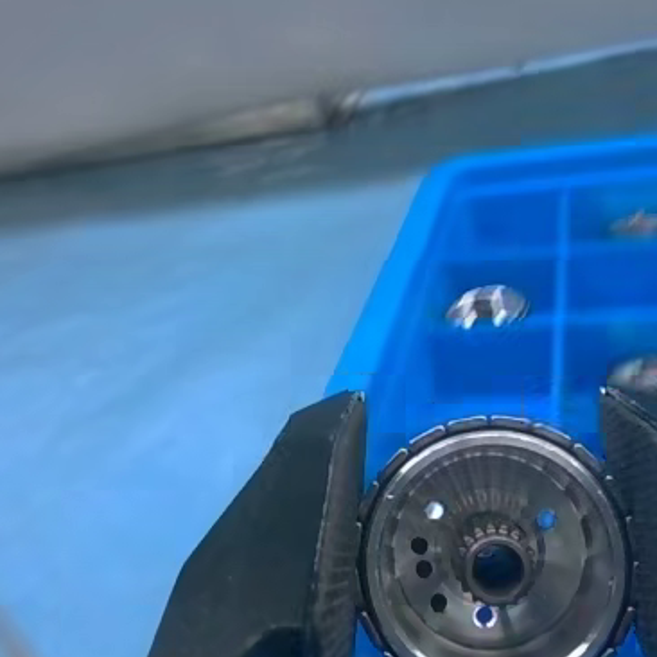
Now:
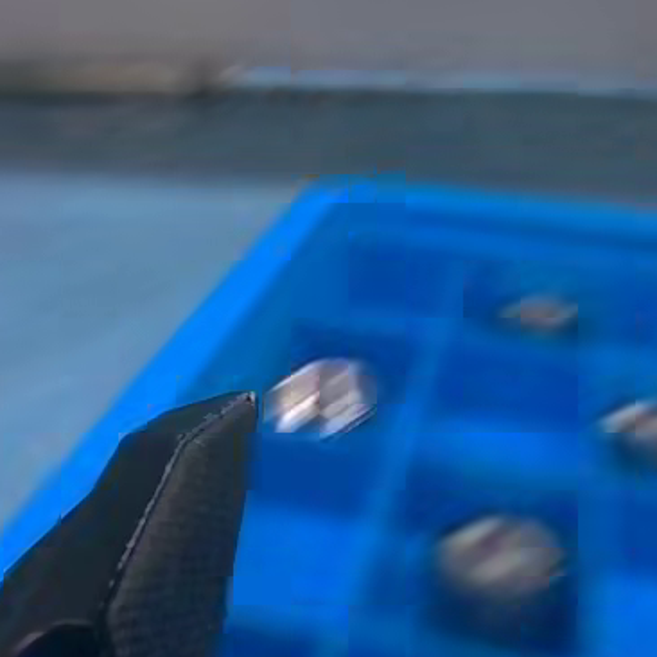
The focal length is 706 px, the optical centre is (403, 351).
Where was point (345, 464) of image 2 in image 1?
[512, 339]
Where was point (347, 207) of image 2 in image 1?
[479, 170]
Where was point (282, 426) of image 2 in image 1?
[462, 323]
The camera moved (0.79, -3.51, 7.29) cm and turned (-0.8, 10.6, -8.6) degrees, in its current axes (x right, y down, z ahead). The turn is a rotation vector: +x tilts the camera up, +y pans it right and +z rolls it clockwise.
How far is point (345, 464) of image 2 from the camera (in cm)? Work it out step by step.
Same point in image 1: (512, 339)
Lens distortion: small
Corrected for the turn = (512, 339) rotated by (0.8, -10.6, 8.6) degrees = (382, 336)
Shift in y = 336 - 464 = -128 px
Pixels from centre = 336 - 351 = -15 px
Depth = (focal length · move down - pixels from centre · move ahead) / shift = (706 · (-3.51) - (-15) · 7.29) / (-128) = (-2478.06 - (-109.35)) / (-128) = -2368.71 / (-128) = 18.5 cm
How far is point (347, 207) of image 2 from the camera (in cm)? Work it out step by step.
Same point in image 1: (479, 170)
Lens distortion: small
Corrected for the turn = (479, 170) rotated by (0.8, -10.6, 8.6) degrees = (375, 164)
Shift in y = 164 - 207 = -43 px
Pixels from centre = 164 - 351 = -187 px
Depth = (focal length · move down - pixels from centre · move ahead) / shift = (706 · (-3.51) - (-187) · 7.29) / (-43) = (-2478.06 - (-1363.23)) / (-43) = -1114.83 / (-43) = 25.9 cm
